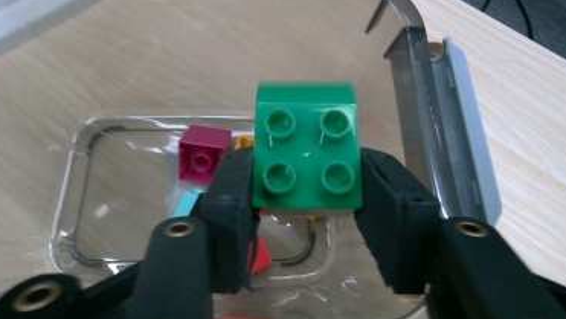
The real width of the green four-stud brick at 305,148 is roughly 1.2 in.
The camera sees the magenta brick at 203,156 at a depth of 9.2 in.
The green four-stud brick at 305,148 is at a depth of 3.8 in.
